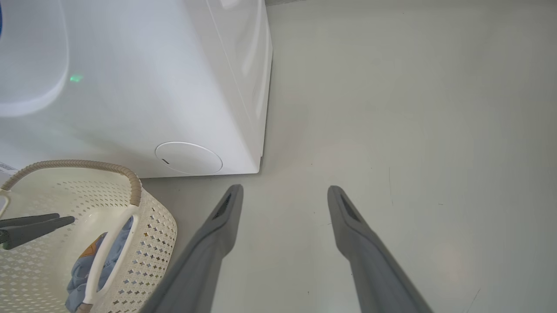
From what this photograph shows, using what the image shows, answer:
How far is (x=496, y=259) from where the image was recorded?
0.916 ft

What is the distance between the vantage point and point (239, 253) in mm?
345

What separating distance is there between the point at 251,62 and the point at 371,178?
28.5 centimetres

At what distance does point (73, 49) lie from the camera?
0.19 meters

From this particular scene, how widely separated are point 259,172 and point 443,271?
12.65 inches

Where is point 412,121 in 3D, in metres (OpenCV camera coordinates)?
(0.263, -0.066, 0.416)

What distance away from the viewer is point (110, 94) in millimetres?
235

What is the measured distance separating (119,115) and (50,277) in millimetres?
354

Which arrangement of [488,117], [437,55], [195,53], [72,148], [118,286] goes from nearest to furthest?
[195,53] → [118,286] → [72,148] → [488,117] → [437,55]

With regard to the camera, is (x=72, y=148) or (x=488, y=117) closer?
(x=72, y=148)

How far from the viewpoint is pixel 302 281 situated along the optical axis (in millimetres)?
309

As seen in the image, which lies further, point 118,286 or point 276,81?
point 276,81

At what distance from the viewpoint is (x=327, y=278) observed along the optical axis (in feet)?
1.00

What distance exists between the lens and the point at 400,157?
383 millimetres

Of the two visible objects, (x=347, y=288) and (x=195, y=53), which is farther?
(x=347, y=288)

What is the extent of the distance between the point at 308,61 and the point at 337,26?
180 millimetres

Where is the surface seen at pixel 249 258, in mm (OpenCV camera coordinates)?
(-47, 164, 339)

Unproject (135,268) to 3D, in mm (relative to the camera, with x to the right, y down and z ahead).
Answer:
(-176, 140, 255)

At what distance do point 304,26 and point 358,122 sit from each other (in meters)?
0.41

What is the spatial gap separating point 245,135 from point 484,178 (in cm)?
39.3

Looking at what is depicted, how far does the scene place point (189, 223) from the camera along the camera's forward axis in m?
0.38

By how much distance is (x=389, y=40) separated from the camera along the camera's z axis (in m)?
0.56

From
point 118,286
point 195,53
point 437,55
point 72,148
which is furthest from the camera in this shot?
point 437,55
